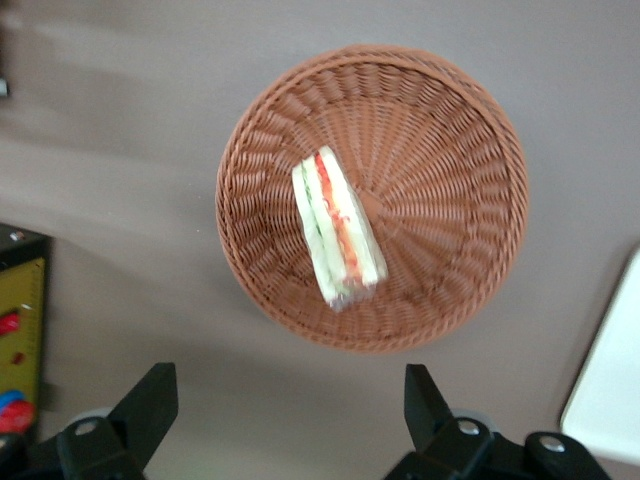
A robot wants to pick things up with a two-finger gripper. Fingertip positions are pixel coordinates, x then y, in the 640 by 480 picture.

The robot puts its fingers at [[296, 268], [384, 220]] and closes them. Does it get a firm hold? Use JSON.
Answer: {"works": true}

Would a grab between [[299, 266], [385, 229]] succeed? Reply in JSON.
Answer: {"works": true}

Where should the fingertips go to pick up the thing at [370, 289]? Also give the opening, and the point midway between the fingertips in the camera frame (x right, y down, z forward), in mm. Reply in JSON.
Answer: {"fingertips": [[297, 258], [380, 223]], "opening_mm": 77, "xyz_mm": [13, -3, 332]}

